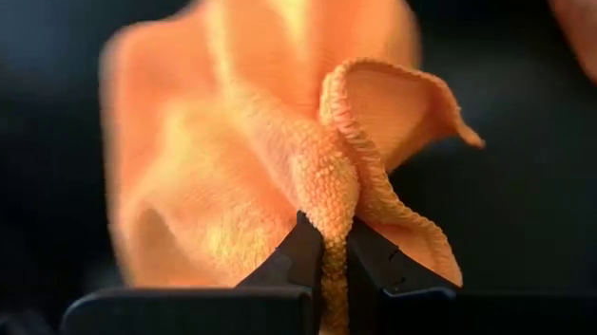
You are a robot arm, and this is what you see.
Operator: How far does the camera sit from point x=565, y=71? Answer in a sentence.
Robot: Point x=565, y=71 is at a depth of 15.2 cm.
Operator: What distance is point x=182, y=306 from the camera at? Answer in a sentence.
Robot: Looking through the camera, point x=182, y=306 is about 3.5 cm away.
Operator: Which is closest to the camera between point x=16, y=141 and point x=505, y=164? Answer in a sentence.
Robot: In the comparison between point x=16, y=141 and point x=505, y=164, the closer to the camera is point x=505, y=164.
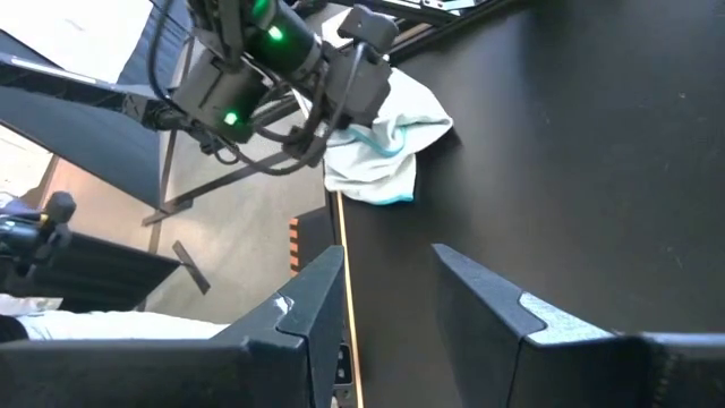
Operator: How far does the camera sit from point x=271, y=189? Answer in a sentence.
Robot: Point x=271, y=189 is at a depth of 183.9 cm.
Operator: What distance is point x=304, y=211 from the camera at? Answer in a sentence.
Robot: Looking through the camera, point x=304, y=211 is about 167.5 cm away.
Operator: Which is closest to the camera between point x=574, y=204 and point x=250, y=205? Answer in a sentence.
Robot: In the comparison between point x=574, y=204 and point x=250, y=205, the closer to the camera is point x=574, y=204.
